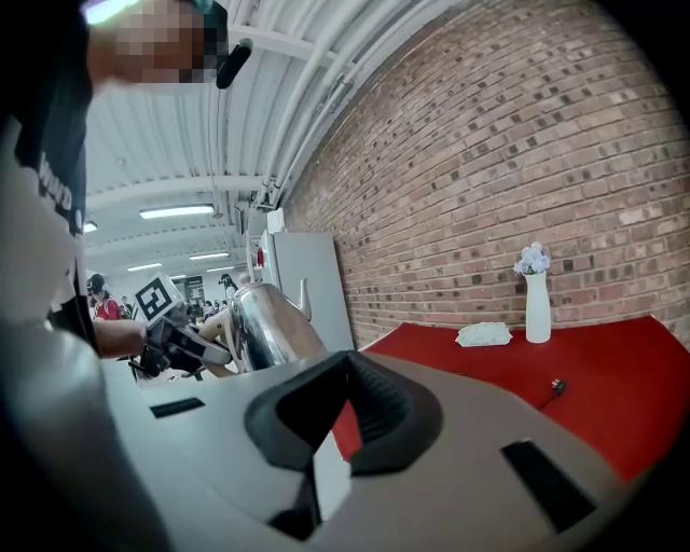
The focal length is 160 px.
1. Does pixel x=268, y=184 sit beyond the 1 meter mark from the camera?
Yep
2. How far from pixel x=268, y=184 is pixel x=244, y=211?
1.05 meters
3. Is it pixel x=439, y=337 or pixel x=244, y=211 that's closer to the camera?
Pixel x=439, y=337
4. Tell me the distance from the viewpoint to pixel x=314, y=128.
1.22 meters
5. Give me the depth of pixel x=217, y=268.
3.92 meters
